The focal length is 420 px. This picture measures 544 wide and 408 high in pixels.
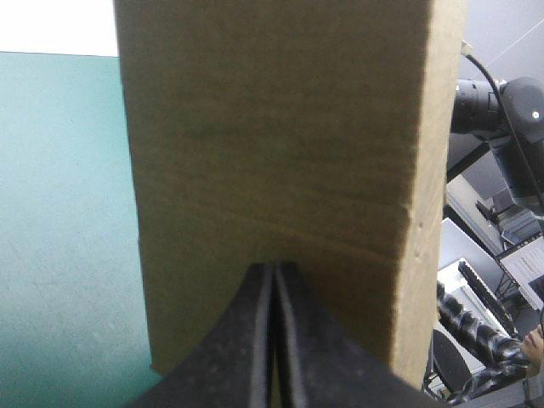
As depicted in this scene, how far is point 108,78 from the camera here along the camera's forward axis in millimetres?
782

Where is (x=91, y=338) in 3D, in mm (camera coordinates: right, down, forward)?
(-186, 164, 446)

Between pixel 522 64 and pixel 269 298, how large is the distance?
2.897 metres

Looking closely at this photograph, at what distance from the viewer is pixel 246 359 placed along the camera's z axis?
2.83 inches

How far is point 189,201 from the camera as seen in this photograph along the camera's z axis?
141mm

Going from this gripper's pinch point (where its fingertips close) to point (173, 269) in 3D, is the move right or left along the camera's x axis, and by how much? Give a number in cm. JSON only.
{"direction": "left", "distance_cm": 3.7}

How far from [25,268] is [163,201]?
382 mm

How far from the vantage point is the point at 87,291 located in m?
0.477

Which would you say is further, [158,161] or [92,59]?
[92,59]

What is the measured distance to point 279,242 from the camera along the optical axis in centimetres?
12.3

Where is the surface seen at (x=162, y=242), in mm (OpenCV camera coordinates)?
(-39, 22, 155)

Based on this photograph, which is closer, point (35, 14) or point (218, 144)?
point (218, 144)

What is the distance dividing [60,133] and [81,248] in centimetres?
19.8

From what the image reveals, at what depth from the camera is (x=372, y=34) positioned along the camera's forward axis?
0.094m

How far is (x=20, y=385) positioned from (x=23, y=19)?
0.604m

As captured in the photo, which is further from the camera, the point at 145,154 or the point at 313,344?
the point at 145,154

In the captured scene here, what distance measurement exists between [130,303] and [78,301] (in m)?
0.061

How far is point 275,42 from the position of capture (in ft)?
0.355

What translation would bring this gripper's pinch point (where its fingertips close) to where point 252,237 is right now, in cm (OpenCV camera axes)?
(-0.7, -1.5, 0.9)

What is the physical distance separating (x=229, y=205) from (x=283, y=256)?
2.4 cm

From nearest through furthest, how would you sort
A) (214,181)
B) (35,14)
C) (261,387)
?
(261,387), (214,181), (35,14)

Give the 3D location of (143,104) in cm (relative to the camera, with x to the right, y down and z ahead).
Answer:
(-4.2, -2.7, 14.2)

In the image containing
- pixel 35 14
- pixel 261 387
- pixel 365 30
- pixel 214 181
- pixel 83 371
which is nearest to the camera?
pixel 261 387

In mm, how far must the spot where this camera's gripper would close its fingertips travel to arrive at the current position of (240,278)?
19

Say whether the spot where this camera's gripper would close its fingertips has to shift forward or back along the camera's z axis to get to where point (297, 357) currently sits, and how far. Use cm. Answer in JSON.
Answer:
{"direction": "back", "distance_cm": 4.8}

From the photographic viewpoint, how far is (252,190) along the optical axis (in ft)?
0.408

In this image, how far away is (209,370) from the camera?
0.226 ft
